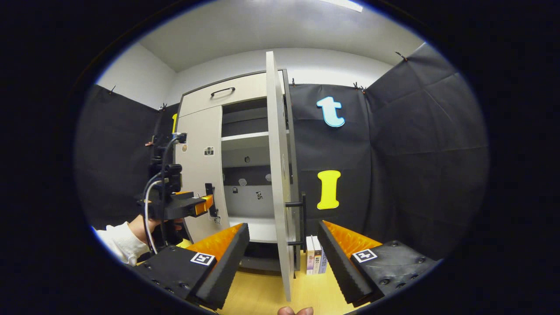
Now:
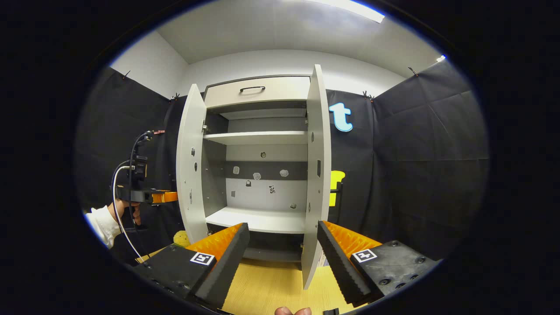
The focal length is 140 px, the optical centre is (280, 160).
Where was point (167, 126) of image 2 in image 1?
[154, 138]
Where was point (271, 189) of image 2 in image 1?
[258, 195]
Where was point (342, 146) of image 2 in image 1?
[335, 143]
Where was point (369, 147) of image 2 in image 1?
[365, 142]
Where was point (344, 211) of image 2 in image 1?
[343, 213]
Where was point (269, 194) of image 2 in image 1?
[256, 201]
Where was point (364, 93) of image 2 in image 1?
[354, 85]
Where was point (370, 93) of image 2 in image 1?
[362, 84]
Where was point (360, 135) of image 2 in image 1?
[354, 130]
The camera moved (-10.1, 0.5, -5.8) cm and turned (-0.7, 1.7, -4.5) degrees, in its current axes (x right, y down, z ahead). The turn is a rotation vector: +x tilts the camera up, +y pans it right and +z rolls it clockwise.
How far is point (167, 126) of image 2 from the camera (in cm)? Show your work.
In image 1: (154, 138)
Lens distortion: too large to triangulate
Depth by eye: about 84.1 cm
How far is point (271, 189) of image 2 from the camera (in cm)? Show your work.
In image 1: (258, 195)
Lens distortion: too large to triangulate
Depth by eye: about 78.2 cm
